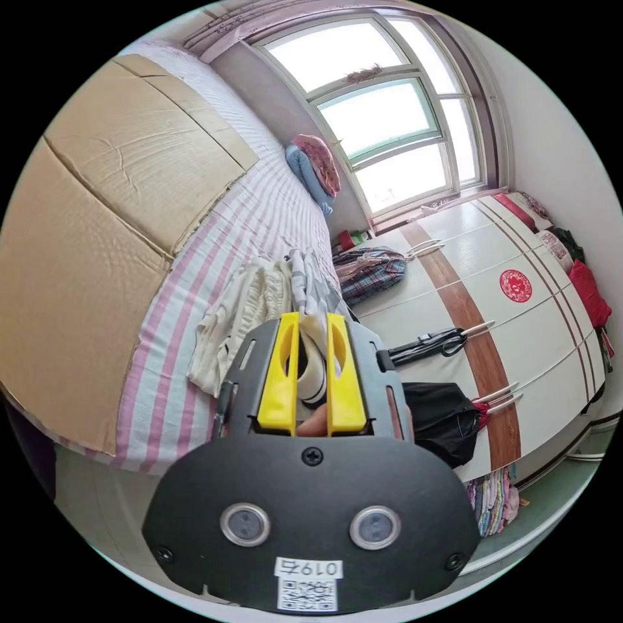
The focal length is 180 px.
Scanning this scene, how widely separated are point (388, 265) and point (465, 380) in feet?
4.294

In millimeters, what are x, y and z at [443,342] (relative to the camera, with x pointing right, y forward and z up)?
(1088, 1260, -219)

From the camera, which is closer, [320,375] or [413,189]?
[320,375]

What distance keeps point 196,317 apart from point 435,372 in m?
1.608

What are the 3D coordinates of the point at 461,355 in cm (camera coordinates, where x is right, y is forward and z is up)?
(122.1, 116.2, -32.1)

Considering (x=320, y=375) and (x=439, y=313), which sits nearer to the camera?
(x=320, y=375)

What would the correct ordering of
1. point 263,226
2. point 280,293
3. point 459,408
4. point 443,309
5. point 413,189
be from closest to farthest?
point 280,293 → point 263,226 → point 459,408 → point 443,309 → point 413,189

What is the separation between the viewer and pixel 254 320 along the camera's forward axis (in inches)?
11.13

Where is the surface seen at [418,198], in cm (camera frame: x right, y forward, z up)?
(178.0, 234.3, 192.3)

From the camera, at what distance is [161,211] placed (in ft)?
0.755

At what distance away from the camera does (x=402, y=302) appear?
170.8 centimetres

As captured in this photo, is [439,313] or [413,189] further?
[413,189]

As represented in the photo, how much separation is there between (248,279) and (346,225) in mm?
2645

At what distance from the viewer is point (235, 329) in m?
0.280

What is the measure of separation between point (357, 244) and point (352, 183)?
0.863m

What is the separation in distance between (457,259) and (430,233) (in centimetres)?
57.7

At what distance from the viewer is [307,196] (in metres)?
1.470

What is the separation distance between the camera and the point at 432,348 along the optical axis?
129.6 centimetres

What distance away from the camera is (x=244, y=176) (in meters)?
0.594

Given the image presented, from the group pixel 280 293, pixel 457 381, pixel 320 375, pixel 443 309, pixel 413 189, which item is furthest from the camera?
pixel 413 189

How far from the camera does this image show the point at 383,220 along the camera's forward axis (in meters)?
2.658

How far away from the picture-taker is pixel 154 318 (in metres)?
0.209

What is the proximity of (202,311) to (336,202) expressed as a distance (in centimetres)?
252.9
